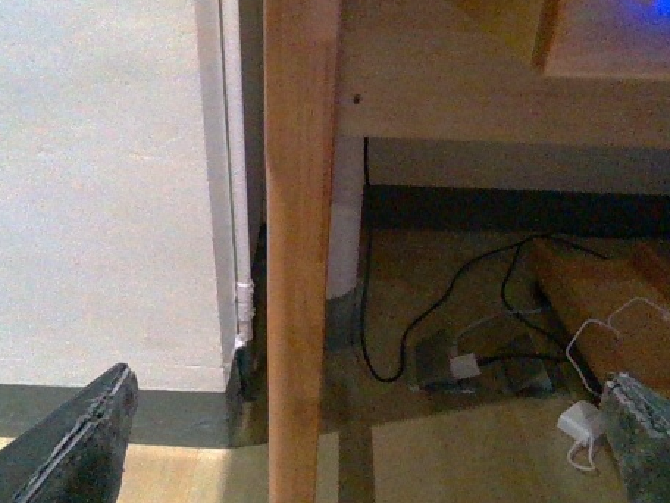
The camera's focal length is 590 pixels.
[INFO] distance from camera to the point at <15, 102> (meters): 0.608
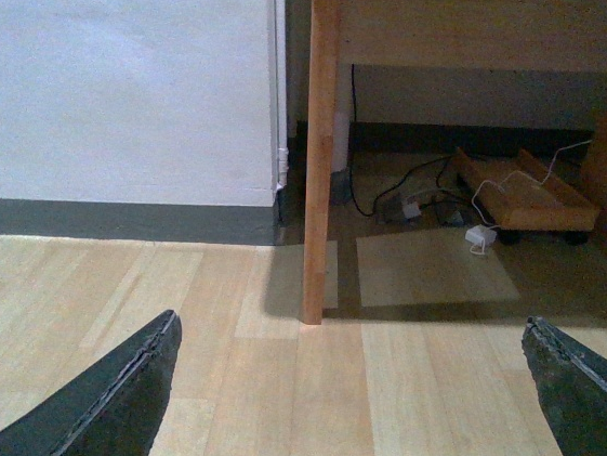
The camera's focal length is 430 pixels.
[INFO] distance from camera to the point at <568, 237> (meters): 1.107
